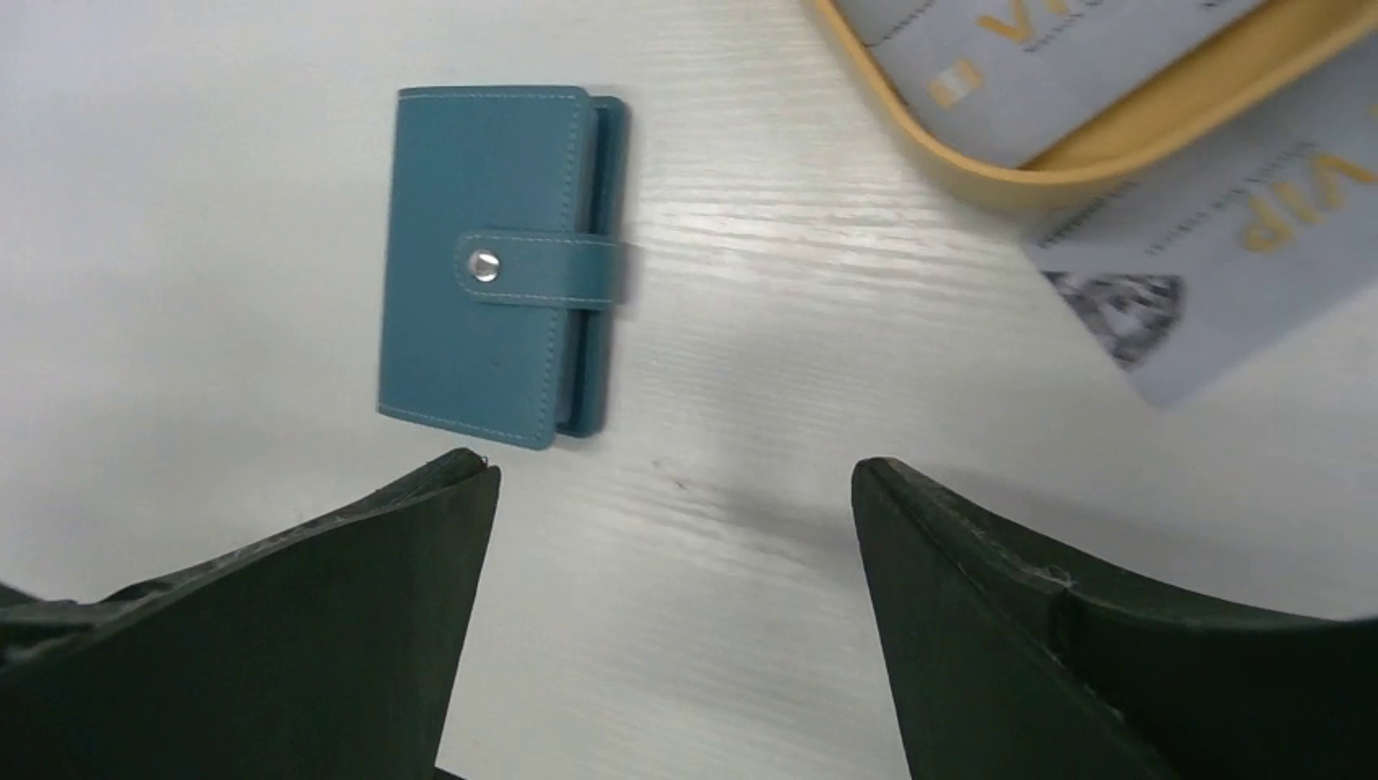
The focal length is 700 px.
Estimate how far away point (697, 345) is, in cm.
20.9
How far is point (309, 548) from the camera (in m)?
0.090
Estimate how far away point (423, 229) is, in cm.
21.8
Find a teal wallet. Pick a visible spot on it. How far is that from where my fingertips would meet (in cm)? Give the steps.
Where the fingertips would meet: at (671, 473), depth: about 14.9 cm
Teal wallet: at (504, 259), depth: about 20.2 cm
Forward = object depth - fingertip depth = 20.2 - 14.9 = 5.3 cm
Right of the fingertips: about -4.9 cm
Down from the fingertips: about -5.5 cm
Straight-line distance = sqrt(forward^2 + right^2 + down^2) = sqrt(5.3^2 + (-4.9)^2 + (-5.5)^2) = 9.1 cm
